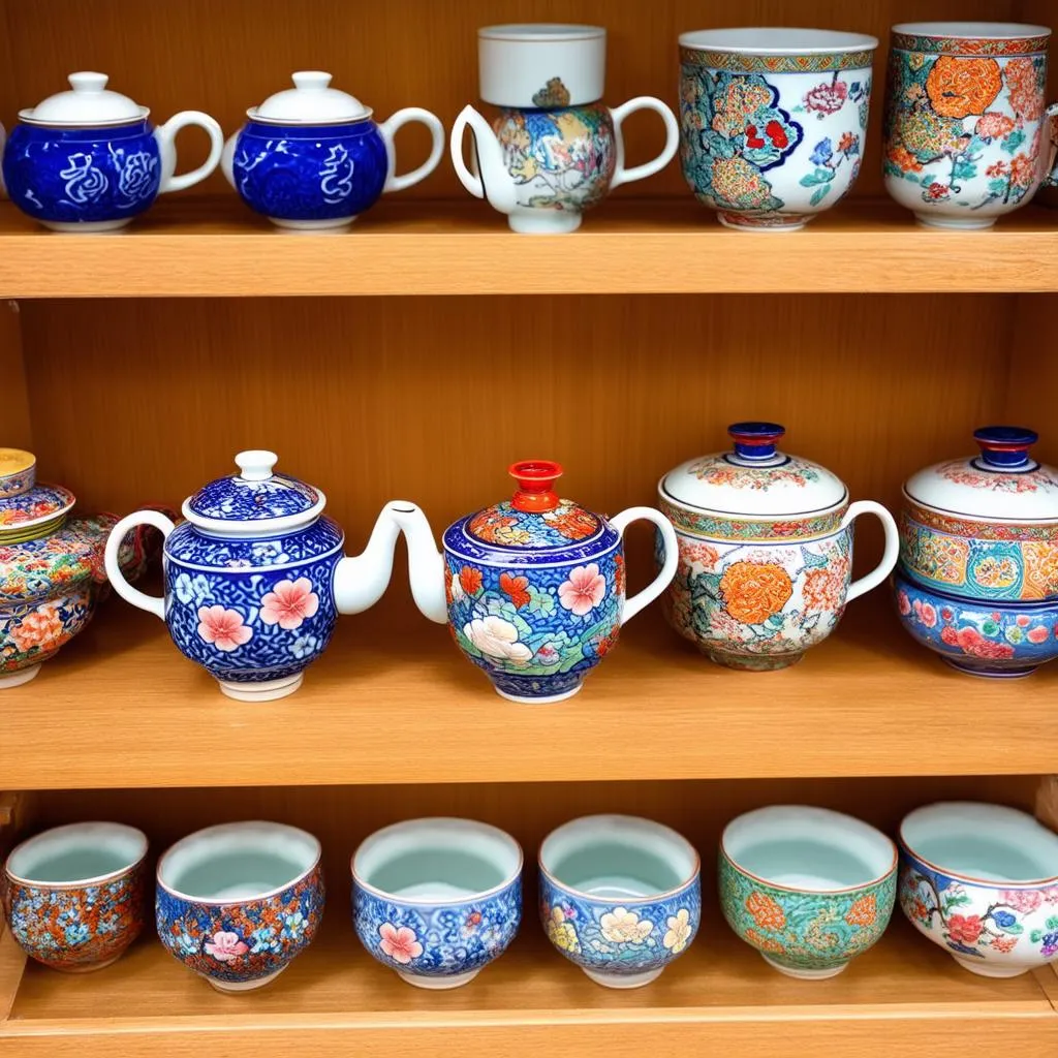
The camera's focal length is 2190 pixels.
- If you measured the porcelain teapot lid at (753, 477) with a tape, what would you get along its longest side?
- 9 cm.
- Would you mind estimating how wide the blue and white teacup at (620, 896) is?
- 9 cm.
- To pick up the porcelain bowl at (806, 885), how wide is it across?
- 9 cm.
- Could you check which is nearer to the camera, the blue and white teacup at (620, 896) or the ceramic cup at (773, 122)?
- The ceramic cup.
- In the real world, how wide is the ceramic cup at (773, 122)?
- 10 cm.
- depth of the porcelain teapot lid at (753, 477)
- 110 cm.
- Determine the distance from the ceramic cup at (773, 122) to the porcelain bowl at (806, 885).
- 42 cm.
